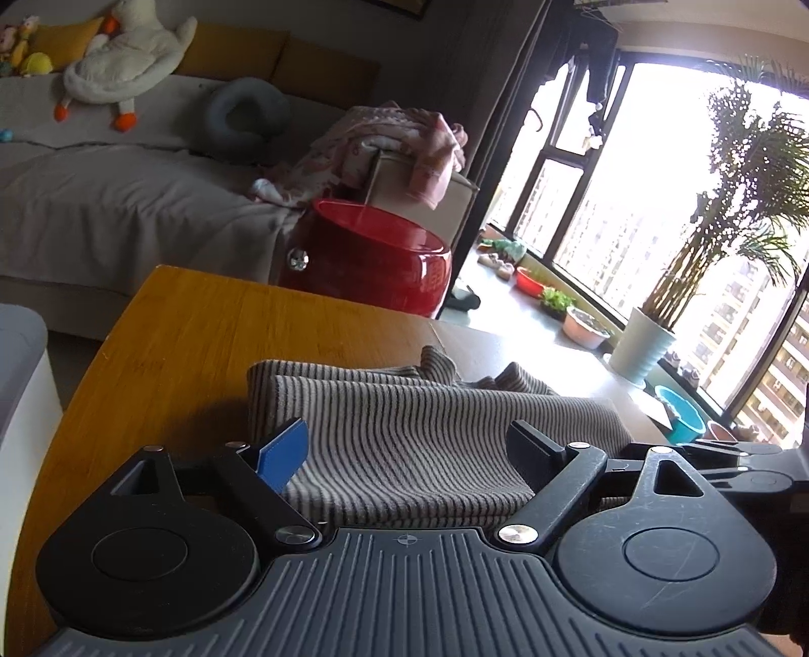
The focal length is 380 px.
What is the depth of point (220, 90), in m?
0.935
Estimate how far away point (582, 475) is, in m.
0.079
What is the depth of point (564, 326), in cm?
234.8
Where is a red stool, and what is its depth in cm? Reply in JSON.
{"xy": [363, 254], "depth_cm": 47.9}
